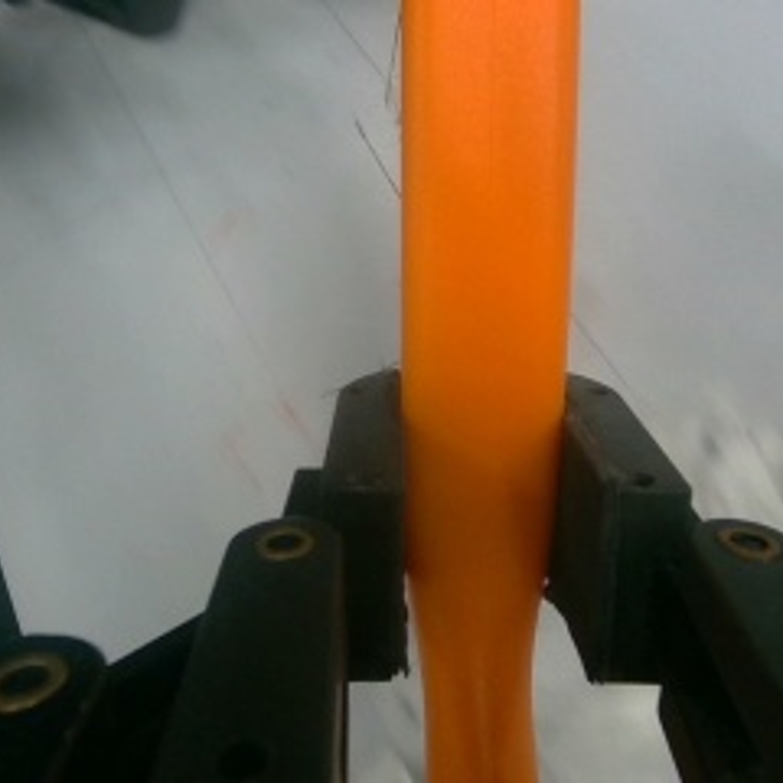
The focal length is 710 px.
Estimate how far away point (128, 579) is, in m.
0.221
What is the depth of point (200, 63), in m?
0.290
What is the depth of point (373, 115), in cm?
26.5
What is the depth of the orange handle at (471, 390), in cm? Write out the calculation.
Actual span ≈ 2.0 cm
Opposite edges: (402, 390), (562, 392)
Apparent span = sqrt((562 - 402)^2 + (392 - 390)^2) = 160 px
Distance = focal length * actual span / apparent span = 710 * 2.0 / 160 = 8.9 cm
